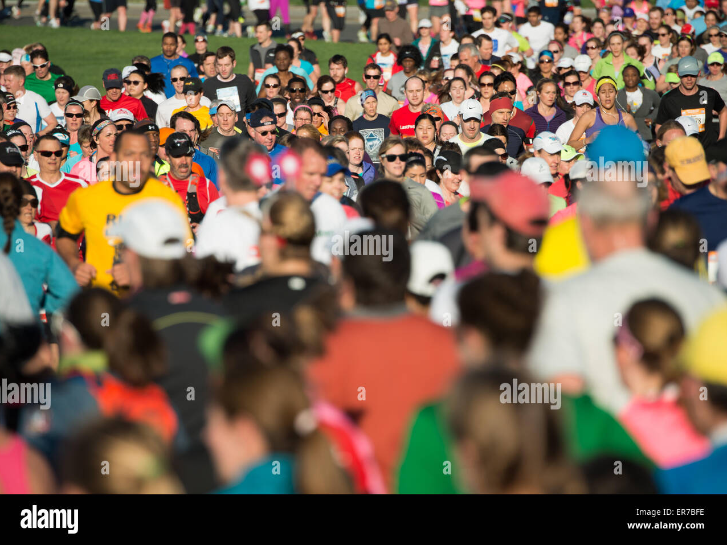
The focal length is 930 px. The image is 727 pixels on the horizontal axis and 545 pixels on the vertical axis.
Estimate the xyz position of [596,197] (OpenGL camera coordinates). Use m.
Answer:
(0.88, 0.28, -3.54)

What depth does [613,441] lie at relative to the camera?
101 inches

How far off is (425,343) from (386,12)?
15.2 metres

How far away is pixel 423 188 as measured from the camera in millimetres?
7090

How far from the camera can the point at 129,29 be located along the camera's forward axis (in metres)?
21.6

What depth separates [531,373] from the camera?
2.56 meters

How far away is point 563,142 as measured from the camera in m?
10.7

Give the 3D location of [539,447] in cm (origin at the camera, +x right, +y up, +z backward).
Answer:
(41, -41, -220)

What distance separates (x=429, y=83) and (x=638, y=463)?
36.8 ft

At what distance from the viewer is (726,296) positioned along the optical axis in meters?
3.56

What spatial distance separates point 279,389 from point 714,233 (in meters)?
3.68

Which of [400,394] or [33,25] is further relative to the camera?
[33,25]

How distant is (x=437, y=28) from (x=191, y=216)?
10316 millimetres

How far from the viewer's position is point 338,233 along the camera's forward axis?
489 centimetres

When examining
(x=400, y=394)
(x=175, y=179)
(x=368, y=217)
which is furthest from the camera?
(x=175, y=179)

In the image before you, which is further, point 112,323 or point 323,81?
point 323,81

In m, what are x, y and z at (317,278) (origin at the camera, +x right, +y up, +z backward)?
(-0.20, -0.03, -4.10)

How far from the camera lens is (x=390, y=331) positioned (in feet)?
10.6

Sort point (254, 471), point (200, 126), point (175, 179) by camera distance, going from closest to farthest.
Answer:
1. point (254, 471)
2. point (175, 179)
3. point (200, 126)

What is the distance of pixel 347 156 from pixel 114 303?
4551mm

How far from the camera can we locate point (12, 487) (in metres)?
2.66

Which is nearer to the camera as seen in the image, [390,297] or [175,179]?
[390,297]

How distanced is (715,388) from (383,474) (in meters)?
1.10
